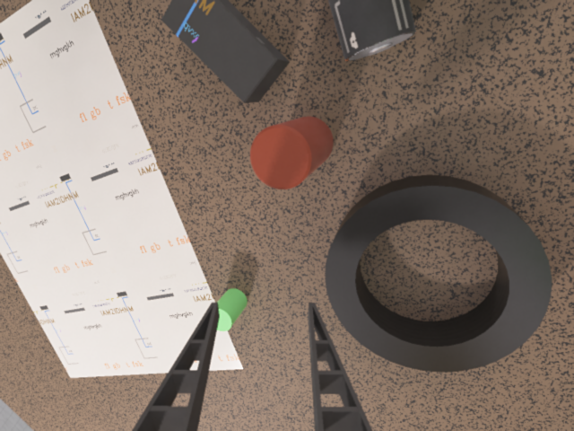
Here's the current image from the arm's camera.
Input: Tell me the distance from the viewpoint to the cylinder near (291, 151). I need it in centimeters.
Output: about 15.2cm
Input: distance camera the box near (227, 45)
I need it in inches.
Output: about 7.0in
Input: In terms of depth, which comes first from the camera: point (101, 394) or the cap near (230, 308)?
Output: the cap near (230, 308)
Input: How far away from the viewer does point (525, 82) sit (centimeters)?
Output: about 16.3cm
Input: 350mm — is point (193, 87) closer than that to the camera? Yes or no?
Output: yes
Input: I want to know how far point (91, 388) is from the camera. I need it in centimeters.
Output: about 35.5cm
